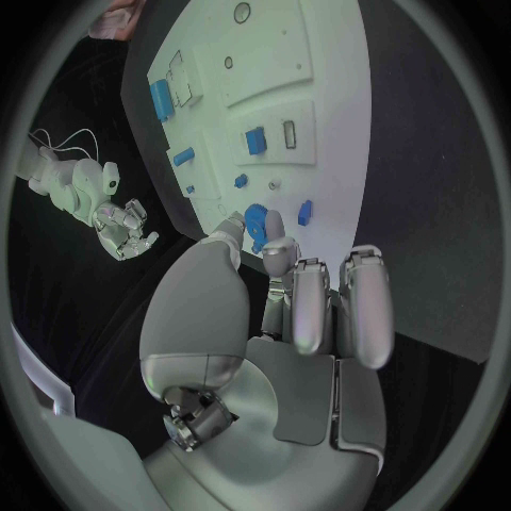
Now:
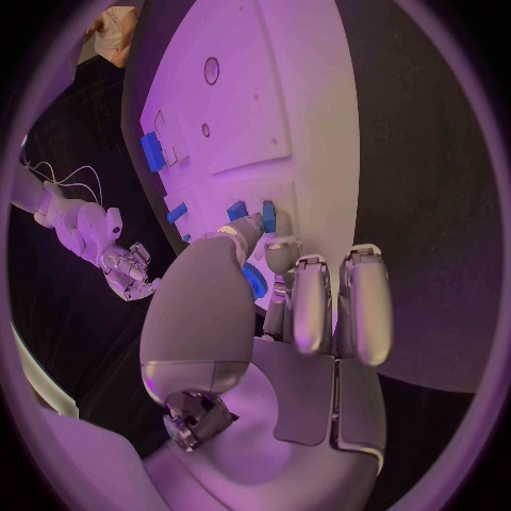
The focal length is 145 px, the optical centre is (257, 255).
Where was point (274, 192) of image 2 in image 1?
[295, 113]
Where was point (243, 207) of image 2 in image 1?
[261, 131]
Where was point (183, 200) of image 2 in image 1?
[190, 145]
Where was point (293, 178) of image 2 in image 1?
[313, 100]
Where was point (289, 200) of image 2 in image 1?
[309, 119]
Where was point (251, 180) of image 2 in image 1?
[272, 105]
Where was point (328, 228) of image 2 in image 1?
[345, 147]
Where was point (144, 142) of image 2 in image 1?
[153, 89]
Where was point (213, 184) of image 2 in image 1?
[227, 119]
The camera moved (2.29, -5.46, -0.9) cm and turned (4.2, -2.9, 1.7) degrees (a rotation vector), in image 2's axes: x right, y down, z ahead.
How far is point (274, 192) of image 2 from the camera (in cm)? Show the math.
Match in image 1: (295, 113)
Lens distortion: too large to triangulate
Estimated depth ≈ 12.2 cm
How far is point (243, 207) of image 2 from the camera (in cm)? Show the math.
Match in image 1: (261, 131)
Lens distortion: too large to triangulate
Estimated depth ≈ 14.9 cm
